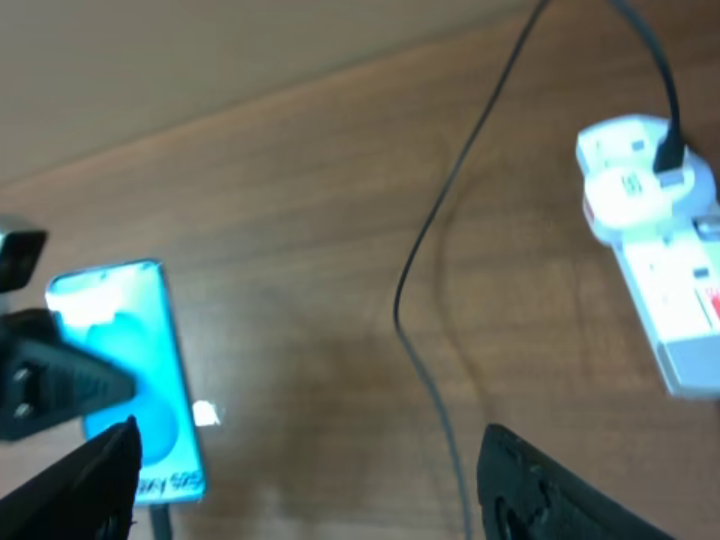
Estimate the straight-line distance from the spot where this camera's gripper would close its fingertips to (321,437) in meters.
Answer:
0.303

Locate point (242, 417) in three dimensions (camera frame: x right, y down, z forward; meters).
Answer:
(-0.101, 0.127, 0.409)

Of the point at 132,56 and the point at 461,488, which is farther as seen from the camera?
the point at 132,56

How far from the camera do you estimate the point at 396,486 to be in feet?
1.147

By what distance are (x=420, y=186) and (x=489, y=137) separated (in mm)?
76

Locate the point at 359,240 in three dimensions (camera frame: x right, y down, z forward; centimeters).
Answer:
(-0.2, -2.7, 45.2)

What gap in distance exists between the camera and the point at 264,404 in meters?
0.409

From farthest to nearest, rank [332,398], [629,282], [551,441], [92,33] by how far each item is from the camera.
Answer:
[92,33], [332,398], [629,282], [551,441]

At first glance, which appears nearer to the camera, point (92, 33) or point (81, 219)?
point (92, 33)

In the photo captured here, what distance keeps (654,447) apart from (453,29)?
43.3cm

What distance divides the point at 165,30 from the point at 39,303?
356 millimetres

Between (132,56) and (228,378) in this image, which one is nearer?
(228,378)

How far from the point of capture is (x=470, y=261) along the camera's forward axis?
0.409m

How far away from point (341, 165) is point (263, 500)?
0.318 metres

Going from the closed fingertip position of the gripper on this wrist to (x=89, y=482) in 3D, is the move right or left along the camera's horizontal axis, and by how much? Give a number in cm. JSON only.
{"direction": "left", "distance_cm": 3.1}

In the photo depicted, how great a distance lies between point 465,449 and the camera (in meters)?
0.347

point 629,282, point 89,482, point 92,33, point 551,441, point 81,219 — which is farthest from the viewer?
point 81,219

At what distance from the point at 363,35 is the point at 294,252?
256mm

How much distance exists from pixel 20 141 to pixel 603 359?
0.739m

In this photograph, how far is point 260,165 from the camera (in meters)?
0.537

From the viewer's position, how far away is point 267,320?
0.445 meters

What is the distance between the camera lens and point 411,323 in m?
0.401

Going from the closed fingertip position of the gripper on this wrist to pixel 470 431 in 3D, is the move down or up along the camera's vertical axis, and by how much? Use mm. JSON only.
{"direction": "down", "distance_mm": 79}

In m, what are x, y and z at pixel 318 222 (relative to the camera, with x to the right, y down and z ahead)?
(-0.041, -0.046, 0.476)

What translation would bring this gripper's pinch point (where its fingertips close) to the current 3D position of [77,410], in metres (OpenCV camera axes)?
(-0.148, 0.044, 0.162)

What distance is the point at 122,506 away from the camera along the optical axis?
83 mm

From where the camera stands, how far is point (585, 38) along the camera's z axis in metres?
0.473
